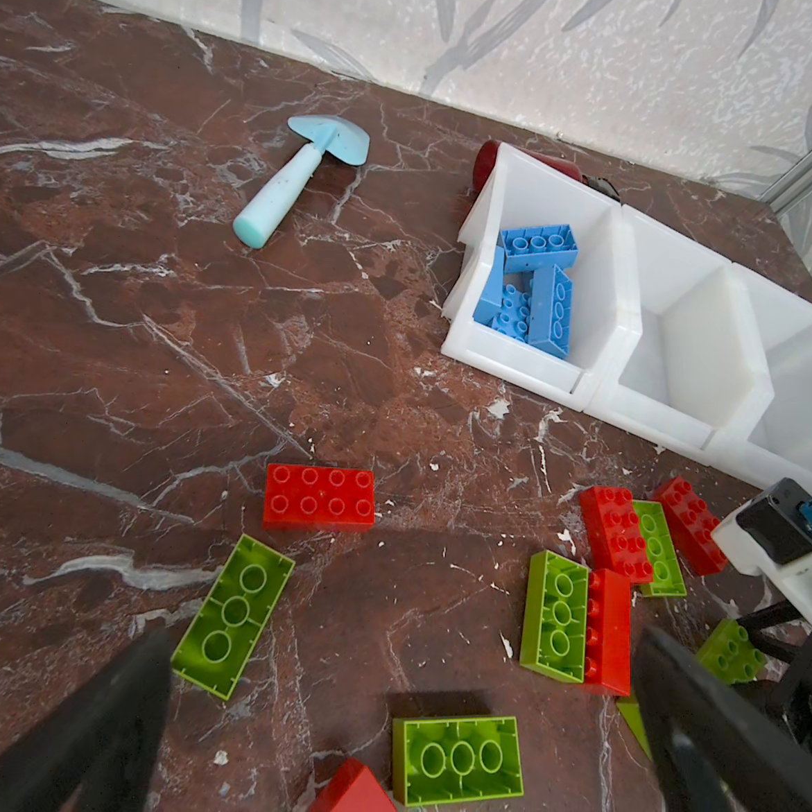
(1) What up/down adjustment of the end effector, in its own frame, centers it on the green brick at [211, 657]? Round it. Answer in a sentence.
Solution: The TCP, moving up or down in the tool frame to center on the green brick at [211, 657], needs to go 12 cm down.
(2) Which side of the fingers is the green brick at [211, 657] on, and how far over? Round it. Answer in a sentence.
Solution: The arm's lateral step to align the jaws with the green brick at [211, 657] is 9 cm left.
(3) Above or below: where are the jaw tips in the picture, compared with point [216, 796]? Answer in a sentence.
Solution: In the picture, the jaw tips are above point [216, 796].
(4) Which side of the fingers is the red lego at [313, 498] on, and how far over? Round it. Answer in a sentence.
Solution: The arm's lateral step to align the jaws with the red lego at [313, 498] is 5 cm left.
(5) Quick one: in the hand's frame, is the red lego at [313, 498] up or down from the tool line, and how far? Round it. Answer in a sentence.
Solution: The up/down move of the end effector in its own frame that lines it up with the red lego at [313, 498] is 8 cm down.
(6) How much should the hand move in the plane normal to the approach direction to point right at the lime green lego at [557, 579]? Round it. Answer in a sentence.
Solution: The sideways and vertical offset from the gripper's axis to the lime green lego at [557, 579] is 10 cm right and 15 cm down.
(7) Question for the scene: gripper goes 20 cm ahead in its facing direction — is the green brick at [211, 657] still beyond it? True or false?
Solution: False
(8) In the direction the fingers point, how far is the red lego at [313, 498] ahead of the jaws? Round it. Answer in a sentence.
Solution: The along-axis distance from the fingertips to the red lego at [313, 498] works out to 15 cm.
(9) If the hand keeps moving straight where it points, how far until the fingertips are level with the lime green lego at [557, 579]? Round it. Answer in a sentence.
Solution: Along where the gripper points, the separation between its tips and the lime green lego at [557, 579] is 16 cm.
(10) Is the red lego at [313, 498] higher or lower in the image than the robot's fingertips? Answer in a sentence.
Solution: The red lego at [313, 498] is higher in the image.
